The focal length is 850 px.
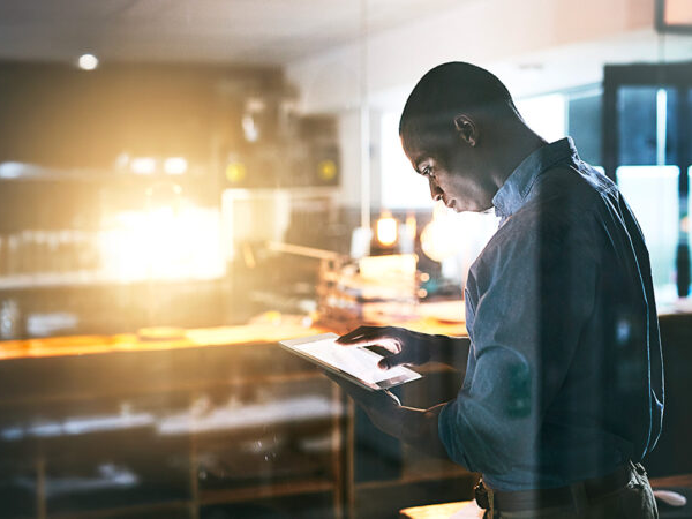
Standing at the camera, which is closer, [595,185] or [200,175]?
[595,185]

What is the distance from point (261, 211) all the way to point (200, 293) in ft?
1.27

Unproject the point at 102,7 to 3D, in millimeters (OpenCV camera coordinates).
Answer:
(-632, -653, 2223)

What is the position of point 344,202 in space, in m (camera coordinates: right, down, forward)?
(-0.01, -0.17, 2.61)

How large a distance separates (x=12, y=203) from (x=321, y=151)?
914 millimetres

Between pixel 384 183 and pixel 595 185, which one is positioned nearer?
pixel 595 185

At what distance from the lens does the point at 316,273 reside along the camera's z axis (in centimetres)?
236

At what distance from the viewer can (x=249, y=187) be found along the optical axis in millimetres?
2702

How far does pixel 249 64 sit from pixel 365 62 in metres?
0.37

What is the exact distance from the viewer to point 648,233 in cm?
365

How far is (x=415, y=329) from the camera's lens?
5.94 feet

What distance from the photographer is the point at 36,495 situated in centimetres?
244

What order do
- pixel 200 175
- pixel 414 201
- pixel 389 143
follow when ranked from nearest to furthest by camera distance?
pixel 389 143
pixel 414 201
pixel 200 175

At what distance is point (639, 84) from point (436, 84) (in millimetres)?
1965

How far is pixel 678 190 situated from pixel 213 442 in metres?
2.34

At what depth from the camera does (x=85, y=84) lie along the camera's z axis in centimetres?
276

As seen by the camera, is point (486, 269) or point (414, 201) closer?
point (486, 269)

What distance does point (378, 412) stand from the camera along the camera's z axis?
143 cm

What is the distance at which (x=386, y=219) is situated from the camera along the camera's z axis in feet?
7.85

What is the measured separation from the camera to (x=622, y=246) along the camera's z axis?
1320 millimetres

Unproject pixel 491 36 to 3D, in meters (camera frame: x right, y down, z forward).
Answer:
(0.32, -0.50, 1.89)

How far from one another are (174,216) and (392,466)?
1.03 m

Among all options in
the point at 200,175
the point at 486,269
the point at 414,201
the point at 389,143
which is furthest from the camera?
the point at 200,175
